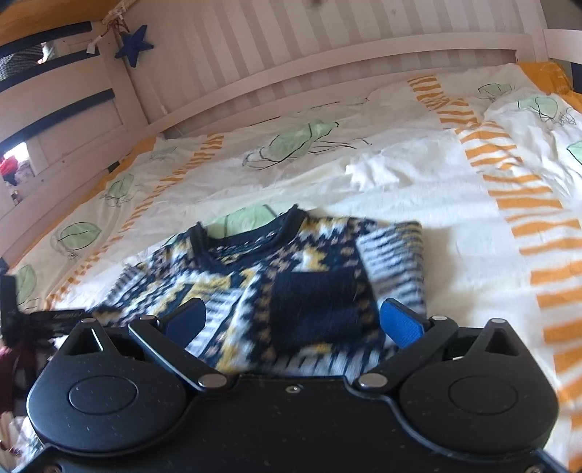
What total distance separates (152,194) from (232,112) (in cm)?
59.0

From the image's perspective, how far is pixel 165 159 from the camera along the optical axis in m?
0.95

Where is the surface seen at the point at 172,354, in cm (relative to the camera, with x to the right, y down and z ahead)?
(-3.5, 3.3, 6.7)

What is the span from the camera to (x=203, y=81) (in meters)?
1.07

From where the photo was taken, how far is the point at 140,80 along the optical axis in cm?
111.8

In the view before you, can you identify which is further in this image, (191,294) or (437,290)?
(191,294)

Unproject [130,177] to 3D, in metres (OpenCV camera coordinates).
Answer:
(-0.611, -0.225, 0.863)

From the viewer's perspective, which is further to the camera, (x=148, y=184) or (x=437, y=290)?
(x=148, y=184)

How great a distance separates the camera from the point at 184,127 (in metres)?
1.24

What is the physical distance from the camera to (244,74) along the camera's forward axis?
3.341 ft

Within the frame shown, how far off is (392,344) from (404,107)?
736 millimetres

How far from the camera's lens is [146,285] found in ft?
1.16

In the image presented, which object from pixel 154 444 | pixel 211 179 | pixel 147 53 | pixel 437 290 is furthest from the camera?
pixel 147 53

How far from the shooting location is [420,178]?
0.35 metres

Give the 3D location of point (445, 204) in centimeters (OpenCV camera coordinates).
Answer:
(17.3, -3.8, 27.7)

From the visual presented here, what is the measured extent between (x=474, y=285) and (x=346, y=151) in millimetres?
409

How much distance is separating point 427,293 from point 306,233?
0.519ft

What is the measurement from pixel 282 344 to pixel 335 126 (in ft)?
2.16

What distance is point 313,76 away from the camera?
95.8 centimetres

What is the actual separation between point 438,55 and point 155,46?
1.30 metres

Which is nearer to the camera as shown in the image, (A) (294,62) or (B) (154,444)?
(B) (154,444)

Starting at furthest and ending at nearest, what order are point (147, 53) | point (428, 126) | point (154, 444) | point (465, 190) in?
point (147, 53) > point (428, 126) > point (465, 190) > point (154, 444)

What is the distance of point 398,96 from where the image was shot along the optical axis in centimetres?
73.6
